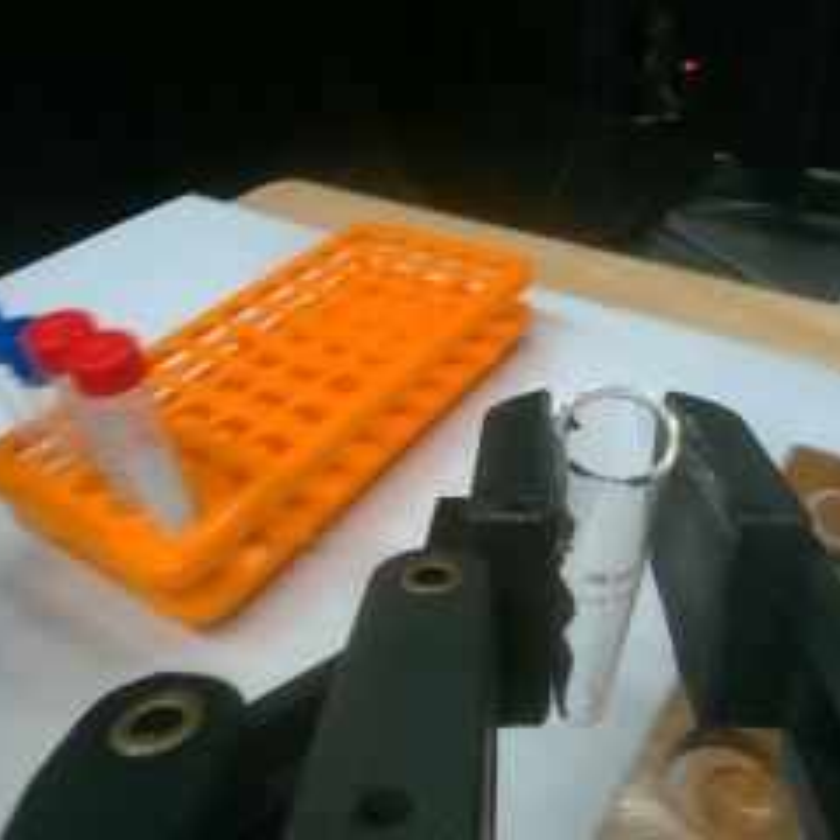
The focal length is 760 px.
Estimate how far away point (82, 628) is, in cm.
29.0
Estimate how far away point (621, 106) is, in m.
1.616
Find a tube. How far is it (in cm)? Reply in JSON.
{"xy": [617, 428], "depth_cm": 9.6}
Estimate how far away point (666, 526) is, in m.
0.091
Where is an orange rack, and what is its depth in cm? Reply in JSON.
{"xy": [313, 372], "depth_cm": 34.0}
